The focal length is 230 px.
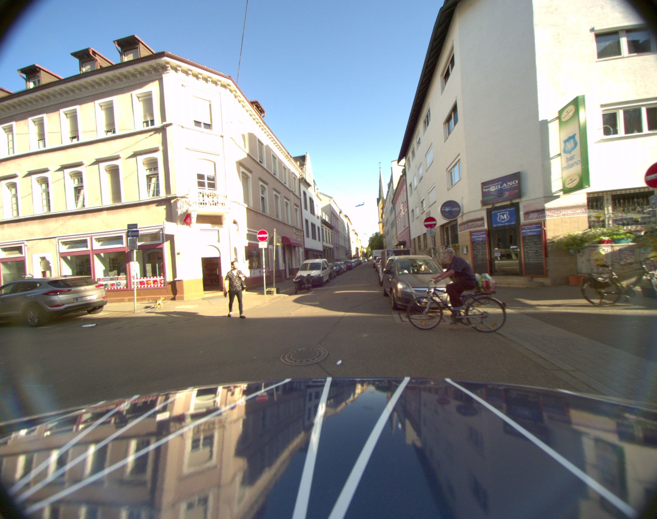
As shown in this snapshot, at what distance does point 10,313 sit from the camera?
7844 mm

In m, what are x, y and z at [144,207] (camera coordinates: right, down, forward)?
(-9.32, -2.74, 11.58)

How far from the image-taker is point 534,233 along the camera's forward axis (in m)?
8.69

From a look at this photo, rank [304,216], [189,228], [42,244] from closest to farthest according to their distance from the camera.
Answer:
1. [189,228]
2. [42,244]
3. [304,216]

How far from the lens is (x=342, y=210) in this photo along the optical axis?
192 ft

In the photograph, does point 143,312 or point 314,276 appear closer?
point 143,312

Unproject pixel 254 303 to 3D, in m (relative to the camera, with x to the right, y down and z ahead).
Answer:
(-3.40, 1.90, 10.48)

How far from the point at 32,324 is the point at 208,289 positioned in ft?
24.9

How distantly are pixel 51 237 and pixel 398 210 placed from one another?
3739 centimetres

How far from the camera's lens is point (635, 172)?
7.97 metres

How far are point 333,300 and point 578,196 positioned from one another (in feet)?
31.6

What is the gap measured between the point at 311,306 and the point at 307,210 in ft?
68.4

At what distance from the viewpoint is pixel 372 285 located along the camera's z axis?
13741 millimetres

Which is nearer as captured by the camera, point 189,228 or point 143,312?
point 143,312

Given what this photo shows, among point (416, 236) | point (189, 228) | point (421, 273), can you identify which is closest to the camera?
point (421, 273)

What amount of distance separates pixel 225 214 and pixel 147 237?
5.73 m

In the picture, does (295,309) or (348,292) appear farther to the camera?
(348,292)

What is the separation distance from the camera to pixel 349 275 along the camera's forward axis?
24116mm

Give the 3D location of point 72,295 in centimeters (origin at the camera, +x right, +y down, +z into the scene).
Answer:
(-903, 118, 810)

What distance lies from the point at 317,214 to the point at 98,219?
24027mm

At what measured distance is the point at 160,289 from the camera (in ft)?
37.7

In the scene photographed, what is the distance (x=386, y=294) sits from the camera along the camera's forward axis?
9.18 metres

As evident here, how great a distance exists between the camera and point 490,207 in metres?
9.97
